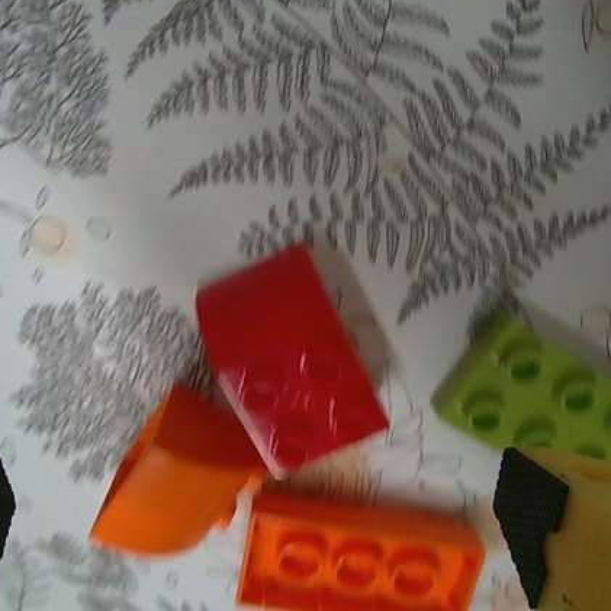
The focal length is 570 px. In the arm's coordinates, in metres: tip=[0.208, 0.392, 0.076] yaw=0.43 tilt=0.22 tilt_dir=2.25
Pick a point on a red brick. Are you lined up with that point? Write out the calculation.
Red brick: at (290, 357)
Where the gripper would land: (261, 373)
Gap right in the picture ≈ 0.007 m
Gap up in the picture ≈ 0.003 m
Picture right, in the arm's axes = (cos(yaw), sin(yaw)) = (cos(0.43), sin(0.43)) = (0.909, 0.417)
Picture up, in the arm's axes = (-sin(yaw), cos(yaw)) = (-0.417, 0.909)
Move = gap right · picture right + gap up · picture up = 0.007 · (0.909, 0.417) + 0.003 · (-0.417, 0.909) = (0.005, 0.006) m
Target = tip + move = (0.208, 0.392) + (0.005, 0.006) = (0.213, 0.398) m
Distance to move = √(0.005² + 0.006²) = 0.008 m
Lined up (within 0.02 m)? 0.008 < 0.02, so yes
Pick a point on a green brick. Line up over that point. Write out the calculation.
Green brick: at (563, 401)
Where the gripper would land: (261, 373)
Gap right in the picture ≈ 0.075 m
Gap up in the picture ≈ -0.010 m
Picture right, in the arm's axes = (cos(yaw), sin(yaw)) = (cos(0.43), sin(0.43)) = (0.909, 0.417)
Picture up, in the arm's axes = (-sin(yaw), cos(yaw)) = (-0.417, 0.909)
Move = gap right · picture right + gap up · picture up = 0.075 · (0.909, 0.417) + (-0.010) · (-0.417, 0.909) = (0.072, 0.022) m
Target = tip + move = (0.208, 0.392) + (0.072, 0.022) = (0.280, 0.414) m
Distance to move = √(0.072² + 0.022²) = 0.075 m
Lined up before moving (within 0.02 m)? 0.075 ≥ 0.02, so no
